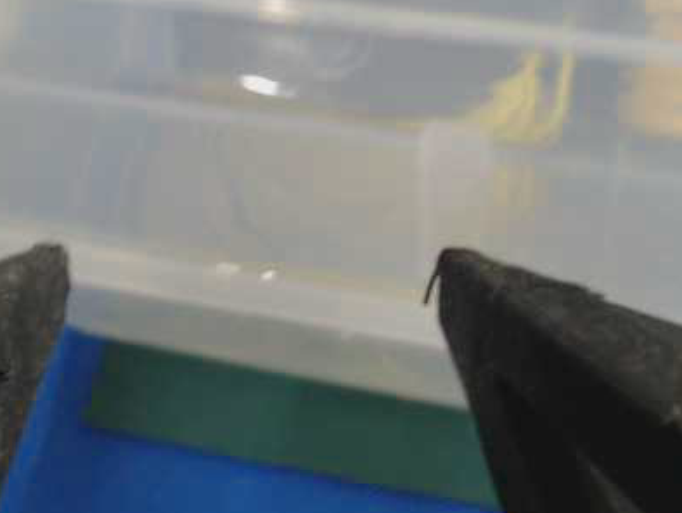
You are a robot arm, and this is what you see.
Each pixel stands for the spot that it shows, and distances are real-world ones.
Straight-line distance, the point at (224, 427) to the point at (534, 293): 147 millimeters.
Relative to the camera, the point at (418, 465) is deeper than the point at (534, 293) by 126 millimeters.
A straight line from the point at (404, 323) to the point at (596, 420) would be 90 millimeters long.
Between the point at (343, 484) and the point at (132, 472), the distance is 51 millimeters.
